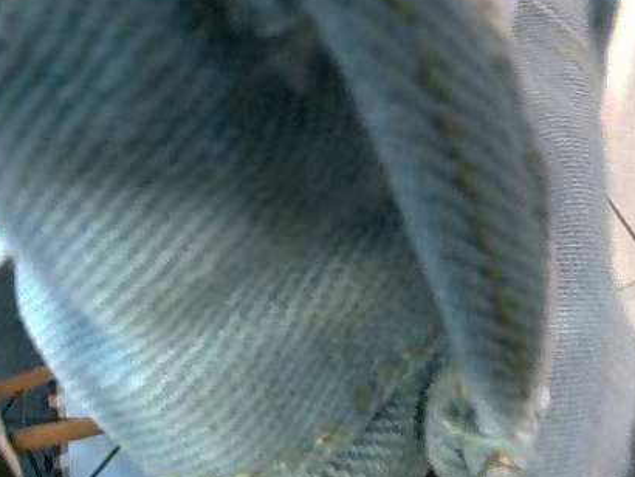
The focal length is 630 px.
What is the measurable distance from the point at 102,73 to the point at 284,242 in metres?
0.021

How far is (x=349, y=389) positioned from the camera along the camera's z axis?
0.058 metres

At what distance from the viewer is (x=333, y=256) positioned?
57 millimetres

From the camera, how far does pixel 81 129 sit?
0.048 metres

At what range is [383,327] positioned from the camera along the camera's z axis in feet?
0.192

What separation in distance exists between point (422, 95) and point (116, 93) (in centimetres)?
2.5

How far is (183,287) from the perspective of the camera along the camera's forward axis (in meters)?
0.053

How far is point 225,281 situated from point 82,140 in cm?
1.7

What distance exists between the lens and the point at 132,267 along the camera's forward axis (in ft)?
0.172

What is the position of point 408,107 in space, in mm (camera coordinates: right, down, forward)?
(7, -11, 52)

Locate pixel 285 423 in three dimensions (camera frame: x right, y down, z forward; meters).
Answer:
(-0.003, 0.017, 0.057)

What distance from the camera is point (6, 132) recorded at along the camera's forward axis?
0.048 meters

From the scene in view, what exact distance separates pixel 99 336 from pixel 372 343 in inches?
0.96

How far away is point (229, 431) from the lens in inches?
2.21

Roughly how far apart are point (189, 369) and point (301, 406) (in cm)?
1.1

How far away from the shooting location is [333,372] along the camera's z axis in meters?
0.057

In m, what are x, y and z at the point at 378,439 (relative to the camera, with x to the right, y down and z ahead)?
(0.006, 0.019, 0.059)
